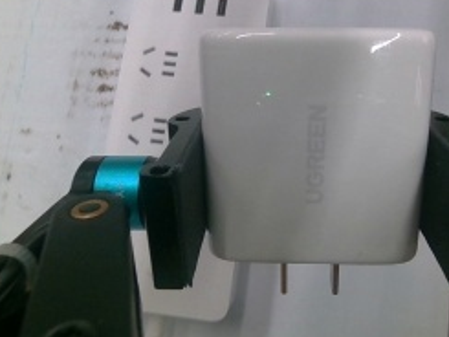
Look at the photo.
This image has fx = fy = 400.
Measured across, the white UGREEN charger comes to 2 inches.
